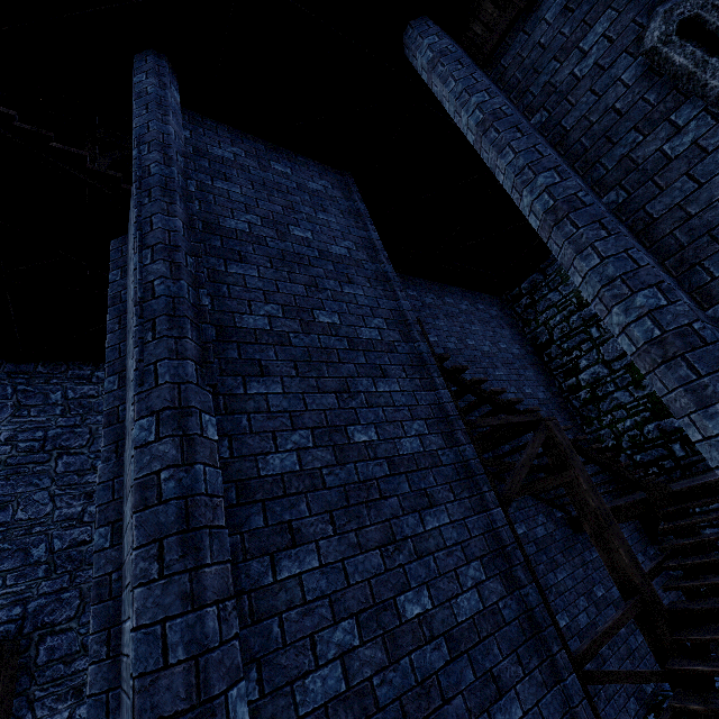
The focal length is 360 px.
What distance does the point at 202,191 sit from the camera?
14.5 feet

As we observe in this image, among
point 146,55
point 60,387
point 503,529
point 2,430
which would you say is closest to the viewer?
point 503,529

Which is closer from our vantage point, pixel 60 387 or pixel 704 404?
pixel 704 404

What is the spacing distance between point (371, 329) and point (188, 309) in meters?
2.39

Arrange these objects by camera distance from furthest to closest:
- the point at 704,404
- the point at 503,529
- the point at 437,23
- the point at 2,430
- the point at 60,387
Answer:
the point at 60,387
the point at 2,430
the point at 437,23
the point at 503,529
the point at 704,404

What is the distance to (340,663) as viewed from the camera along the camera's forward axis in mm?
2486

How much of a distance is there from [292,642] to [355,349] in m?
2.78

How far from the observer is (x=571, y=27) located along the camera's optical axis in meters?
4.09

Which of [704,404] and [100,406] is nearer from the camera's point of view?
[704,404]

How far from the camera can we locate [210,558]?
6.51ft

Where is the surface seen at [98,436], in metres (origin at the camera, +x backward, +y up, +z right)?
(-8.70, -1.86, -6.32)

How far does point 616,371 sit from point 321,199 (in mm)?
9101

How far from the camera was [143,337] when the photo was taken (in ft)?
8.42

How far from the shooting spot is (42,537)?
7.26 metres

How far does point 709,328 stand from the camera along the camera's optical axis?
2.67 m

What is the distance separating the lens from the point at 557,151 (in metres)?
4.16

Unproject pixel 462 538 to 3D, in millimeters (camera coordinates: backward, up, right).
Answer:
(-3596, -1792, 1028)

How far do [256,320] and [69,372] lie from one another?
8.31 m

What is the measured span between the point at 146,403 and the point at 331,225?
4.12 m

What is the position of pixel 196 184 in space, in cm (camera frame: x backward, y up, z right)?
(-443, 215, -202)

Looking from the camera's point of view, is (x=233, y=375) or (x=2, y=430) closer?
(x=233, y=375)

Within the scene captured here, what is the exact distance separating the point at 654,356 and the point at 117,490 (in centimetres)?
452

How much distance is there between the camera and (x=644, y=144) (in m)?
3.49
